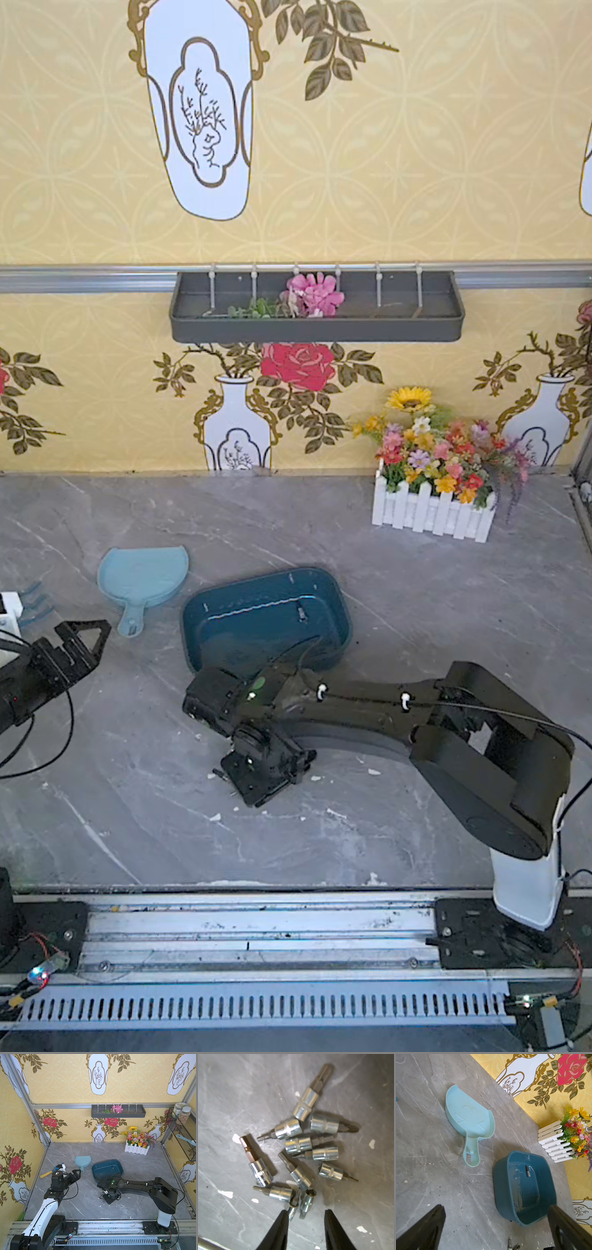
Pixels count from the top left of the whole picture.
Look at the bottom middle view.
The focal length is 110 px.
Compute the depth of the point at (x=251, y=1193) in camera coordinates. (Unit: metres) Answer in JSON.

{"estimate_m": 0.108}

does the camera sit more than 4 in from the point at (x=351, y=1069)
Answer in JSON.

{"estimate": false}

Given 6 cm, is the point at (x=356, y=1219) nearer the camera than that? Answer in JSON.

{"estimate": false}

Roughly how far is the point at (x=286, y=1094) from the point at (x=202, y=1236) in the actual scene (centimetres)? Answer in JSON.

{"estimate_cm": 17.7}

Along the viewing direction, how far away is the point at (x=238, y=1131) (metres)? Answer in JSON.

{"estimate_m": 0.089}

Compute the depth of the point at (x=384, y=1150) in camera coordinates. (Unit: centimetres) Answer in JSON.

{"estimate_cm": 8.1}

